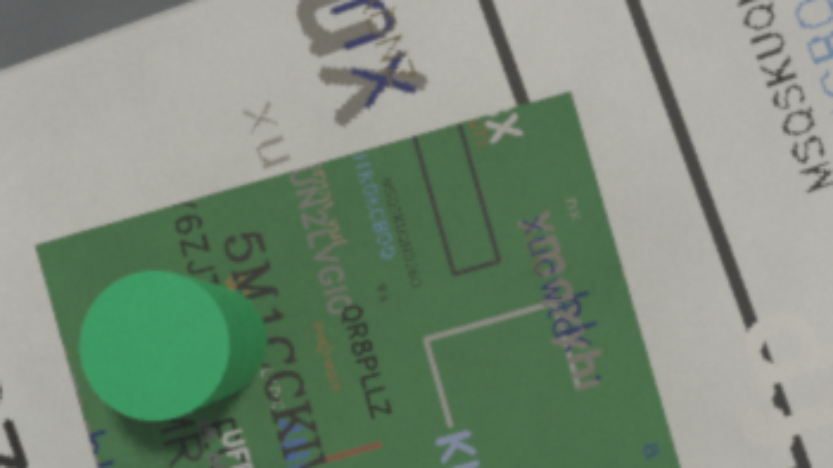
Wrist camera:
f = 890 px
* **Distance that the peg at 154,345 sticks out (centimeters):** 4.4
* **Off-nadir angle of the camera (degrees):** 6
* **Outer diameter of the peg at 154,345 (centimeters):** 2.3
